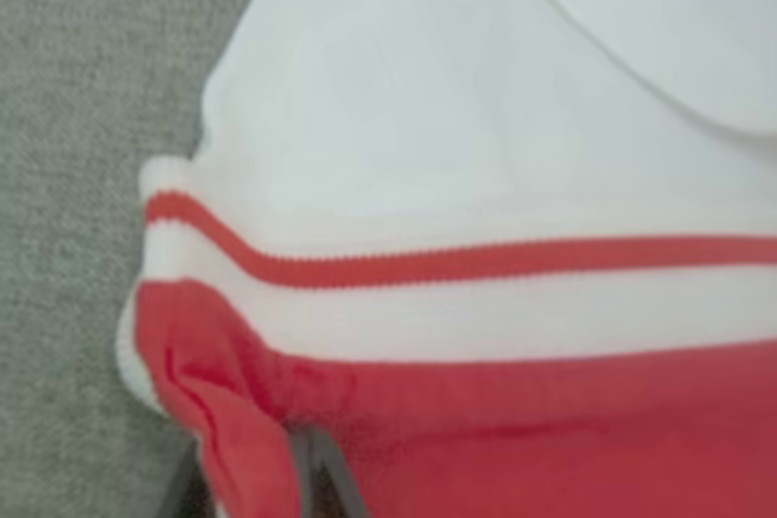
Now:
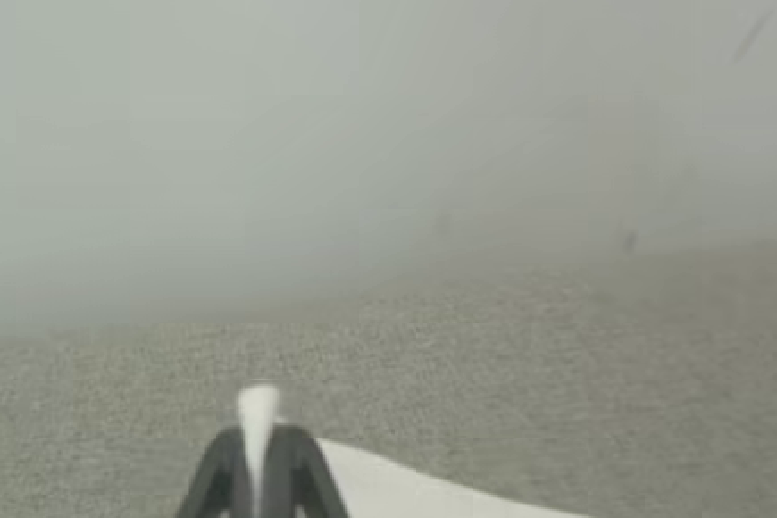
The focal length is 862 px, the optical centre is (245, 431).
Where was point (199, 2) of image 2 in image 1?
out of view
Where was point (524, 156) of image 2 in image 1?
out of view
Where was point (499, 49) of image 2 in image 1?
out of view
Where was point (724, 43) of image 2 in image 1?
out of view
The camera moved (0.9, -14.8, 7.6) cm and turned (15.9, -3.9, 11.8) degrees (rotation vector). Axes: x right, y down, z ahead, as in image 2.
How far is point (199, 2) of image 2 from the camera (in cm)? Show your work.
In image 1: out of view, so can't triangulate
Depth by eye ≈ 29.6 cm
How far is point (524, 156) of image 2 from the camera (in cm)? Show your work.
In image 1: out of view, so can't triangulate
Depth by eye ≈ 34.5 cm
